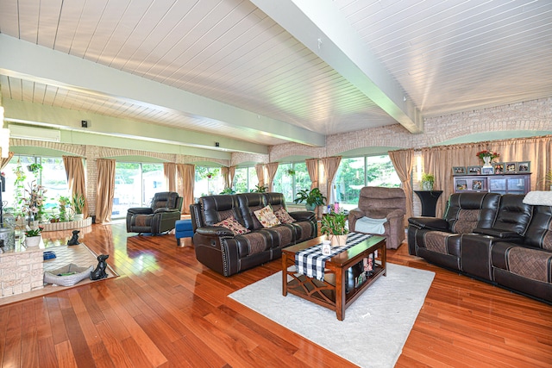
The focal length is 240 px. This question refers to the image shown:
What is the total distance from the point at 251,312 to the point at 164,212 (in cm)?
426

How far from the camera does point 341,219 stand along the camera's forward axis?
108 inches

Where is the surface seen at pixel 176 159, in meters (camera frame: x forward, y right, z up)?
(9.54, -4.02, 0.97)

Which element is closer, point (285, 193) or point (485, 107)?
point (485, 107)

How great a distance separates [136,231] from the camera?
5574 millimetres

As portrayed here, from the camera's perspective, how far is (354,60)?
2.38 meters

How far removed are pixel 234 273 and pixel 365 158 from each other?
17.8 feet

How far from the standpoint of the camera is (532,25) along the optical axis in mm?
2309

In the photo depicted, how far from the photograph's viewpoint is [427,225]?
136 inches

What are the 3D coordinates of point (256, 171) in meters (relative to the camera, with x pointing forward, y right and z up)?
(10.07, -0.83, 0.55)

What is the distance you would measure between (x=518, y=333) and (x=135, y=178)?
9951 millimetres

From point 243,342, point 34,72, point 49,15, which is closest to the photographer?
point 243,342

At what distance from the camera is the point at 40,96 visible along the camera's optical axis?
404 cm

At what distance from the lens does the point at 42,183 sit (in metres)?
6.88

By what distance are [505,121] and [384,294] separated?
4.84m

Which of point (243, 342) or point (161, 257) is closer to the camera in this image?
point (243, 342)

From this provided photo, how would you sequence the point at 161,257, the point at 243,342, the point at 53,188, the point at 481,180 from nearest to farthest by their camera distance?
the point at 243,342 → the point at 161,257 → the point at 481,180 → the point at 53,188

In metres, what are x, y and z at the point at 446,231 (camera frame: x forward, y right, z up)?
(3.49, 2.51, -0.70)

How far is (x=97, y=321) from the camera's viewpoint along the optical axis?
2.12m

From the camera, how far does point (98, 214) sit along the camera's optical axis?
300 inches

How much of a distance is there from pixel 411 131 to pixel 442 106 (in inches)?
31.8

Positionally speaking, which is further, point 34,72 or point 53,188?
point 53,188

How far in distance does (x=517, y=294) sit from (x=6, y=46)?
234 inches
